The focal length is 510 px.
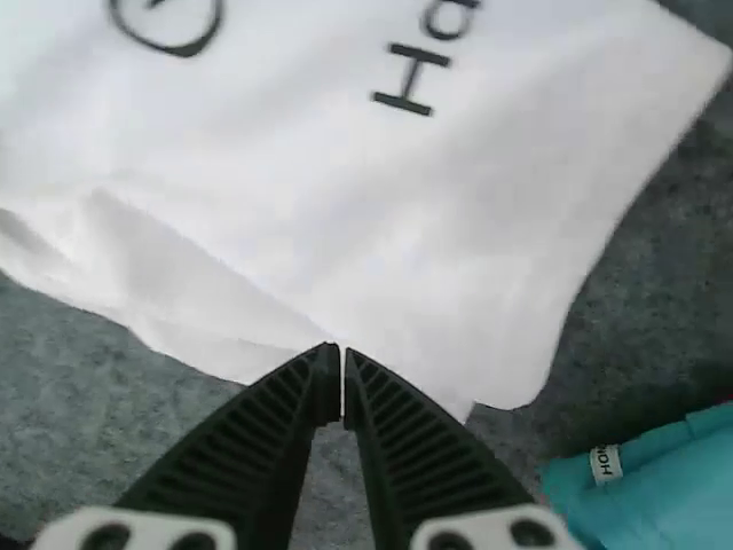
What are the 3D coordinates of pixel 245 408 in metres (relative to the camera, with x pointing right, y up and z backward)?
(-0.027, -0.027, -0.104)

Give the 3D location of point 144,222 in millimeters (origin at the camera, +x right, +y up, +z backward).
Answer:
(-78, 18, -174)

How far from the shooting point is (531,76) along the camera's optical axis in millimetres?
144

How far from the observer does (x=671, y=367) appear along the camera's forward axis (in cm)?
18.9

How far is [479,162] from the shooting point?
157 millimetres

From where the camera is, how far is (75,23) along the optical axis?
0.144 meters

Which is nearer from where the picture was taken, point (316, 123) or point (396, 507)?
point (396, 507)

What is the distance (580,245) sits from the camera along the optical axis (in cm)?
16.7

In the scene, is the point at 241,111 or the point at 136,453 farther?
the point at 136,453

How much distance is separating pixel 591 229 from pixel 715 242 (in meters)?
0.039

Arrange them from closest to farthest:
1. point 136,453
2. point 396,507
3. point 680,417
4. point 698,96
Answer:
point 396,507 < point 698,96 < point 680,417 < point 136,453

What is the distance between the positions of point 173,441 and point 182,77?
15.3cm

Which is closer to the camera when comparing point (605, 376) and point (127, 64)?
point (127, 64)

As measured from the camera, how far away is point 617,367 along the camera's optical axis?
19.0 cm

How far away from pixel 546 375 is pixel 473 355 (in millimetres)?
29

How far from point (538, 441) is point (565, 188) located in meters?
0.108

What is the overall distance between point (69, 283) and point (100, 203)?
0.121 ft

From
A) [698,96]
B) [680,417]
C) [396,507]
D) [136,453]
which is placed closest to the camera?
[396,507]

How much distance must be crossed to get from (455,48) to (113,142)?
0.350 feet

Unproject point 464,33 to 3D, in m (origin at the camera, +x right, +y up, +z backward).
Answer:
(0.023, 0.065, -0.140)

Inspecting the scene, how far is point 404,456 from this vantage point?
0.093 m

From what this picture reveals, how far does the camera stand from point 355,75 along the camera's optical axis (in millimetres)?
147

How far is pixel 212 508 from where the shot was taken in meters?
0.081
